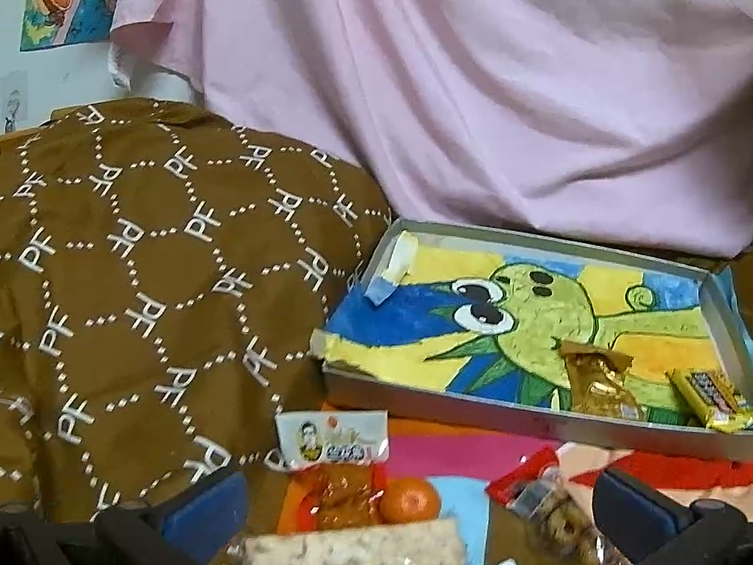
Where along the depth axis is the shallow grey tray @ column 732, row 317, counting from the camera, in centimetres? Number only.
46.4
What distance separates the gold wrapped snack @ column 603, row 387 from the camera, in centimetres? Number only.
41.2
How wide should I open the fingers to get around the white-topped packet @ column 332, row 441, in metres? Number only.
0.035
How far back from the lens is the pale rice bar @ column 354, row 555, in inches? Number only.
10.9
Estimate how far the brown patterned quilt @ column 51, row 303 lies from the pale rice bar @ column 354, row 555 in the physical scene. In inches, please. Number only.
11.0
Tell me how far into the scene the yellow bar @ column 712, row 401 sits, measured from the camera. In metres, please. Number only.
0.377
